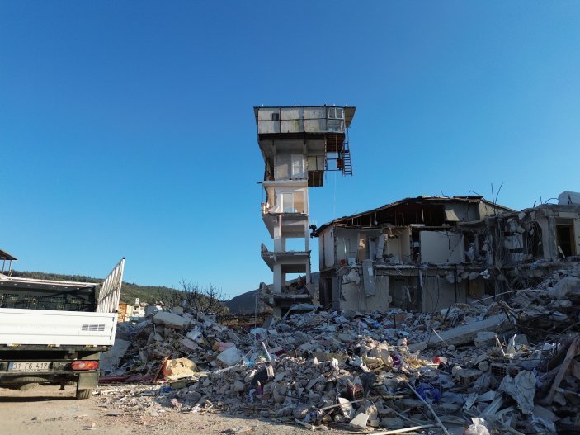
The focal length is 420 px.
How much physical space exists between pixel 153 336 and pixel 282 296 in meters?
20.2

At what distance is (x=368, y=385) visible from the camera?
6824 mm

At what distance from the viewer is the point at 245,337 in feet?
54.0

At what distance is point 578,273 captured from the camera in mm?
13797

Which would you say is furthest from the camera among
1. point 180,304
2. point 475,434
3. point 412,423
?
point 180,304

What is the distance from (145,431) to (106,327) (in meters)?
2.73

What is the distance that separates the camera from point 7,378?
709cm

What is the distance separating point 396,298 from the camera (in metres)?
27.2

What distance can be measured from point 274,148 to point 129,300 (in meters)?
22.6

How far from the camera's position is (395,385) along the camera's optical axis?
714 cm

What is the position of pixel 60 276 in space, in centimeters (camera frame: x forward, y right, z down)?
(4612, -2528, 655)

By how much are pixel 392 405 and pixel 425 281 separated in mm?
21321

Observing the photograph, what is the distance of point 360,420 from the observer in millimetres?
5859

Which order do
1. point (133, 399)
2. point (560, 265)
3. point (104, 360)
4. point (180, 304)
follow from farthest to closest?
point (180, 304) > point (560, 265) > point (104, 360) > point (133, 399)

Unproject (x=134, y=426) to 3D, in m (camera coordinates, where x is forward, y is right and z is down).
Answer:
(6.12, -2.28, 3.05)

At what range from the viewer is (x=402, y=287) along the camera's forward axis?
89.5 ft

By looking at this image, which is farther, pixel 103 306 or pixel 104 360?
pixel 104 360

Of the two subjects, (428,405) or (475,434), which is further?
(428,405)

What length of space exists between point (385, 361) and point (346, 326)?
11.5 metres

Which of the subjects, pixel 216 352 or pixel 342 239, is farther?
pixel 342 239

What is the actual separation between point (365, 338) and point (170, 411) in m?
6.21

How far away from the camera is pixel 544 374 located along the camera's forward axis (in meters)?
6.33

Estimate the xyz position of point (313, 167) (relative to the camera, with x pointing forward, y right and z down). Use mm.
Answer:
(39125, 2159, -4627)
